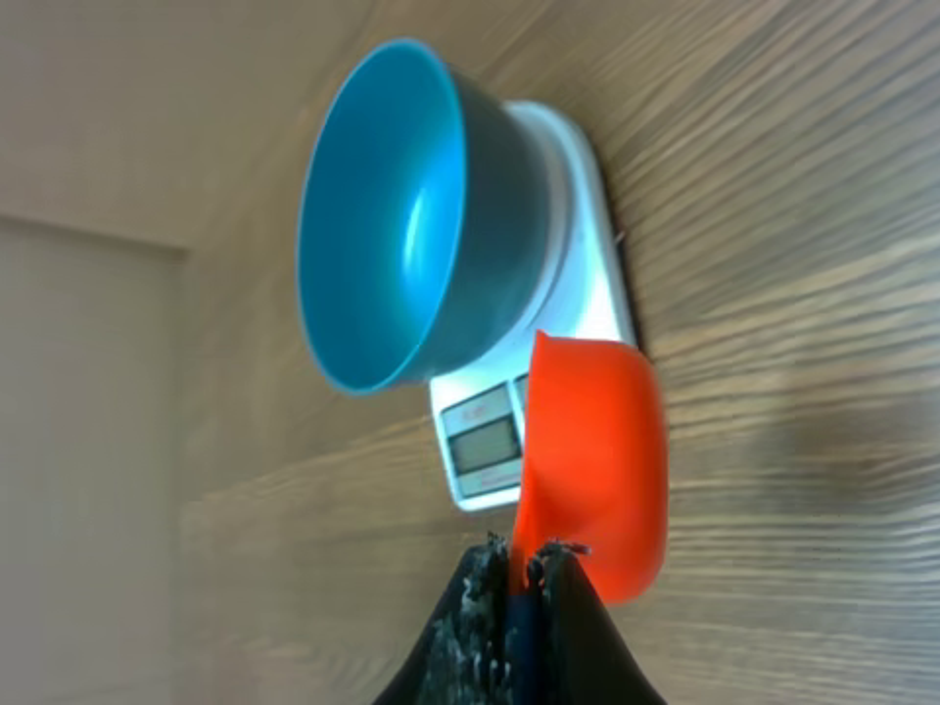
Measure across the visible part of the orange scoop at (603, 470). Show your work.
Physical size ≈ 2.8 cm
Opposite edges: (526, 462), (666, 477)
Size in the image = √((666 - 526)² + (477 - 462)²) = 141 px
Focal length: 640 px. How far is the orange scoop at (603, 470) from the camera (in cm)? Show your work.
Distance = focal length × physical size / size in the image = 640 × 2.8 / 141 = 12.7 cm
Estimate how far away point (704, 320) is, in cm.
28.4
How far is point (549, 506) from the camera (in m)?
0.117
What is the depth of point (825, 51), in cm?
25.2
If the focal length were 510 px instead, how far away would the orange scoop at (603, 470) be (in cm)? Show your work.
Distance = focal length × physical size / size in the image = 510 × 2.8 / 141 = 10.1 cm
